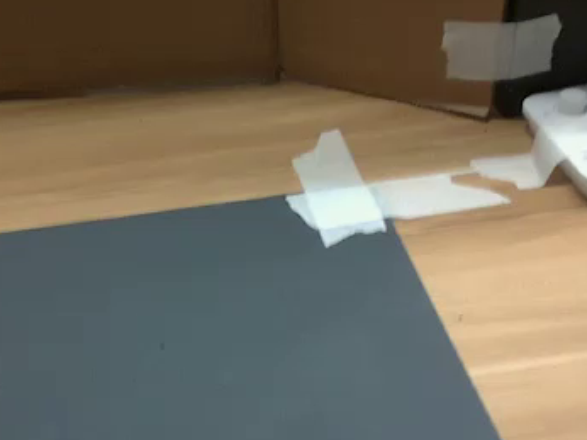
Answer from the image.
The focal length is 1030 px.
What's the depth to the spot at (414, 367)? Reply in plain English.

Its depth is about 38.4 cm.

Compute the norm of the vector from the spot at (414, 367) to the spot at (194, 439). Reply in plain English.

~8.8 cm

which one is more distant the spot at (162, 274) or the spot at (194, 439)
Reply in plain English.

Probably the spot at (162, 274).

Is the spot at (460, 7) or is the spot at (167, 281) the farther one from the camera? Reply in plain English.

It's the spot at (460, 7).

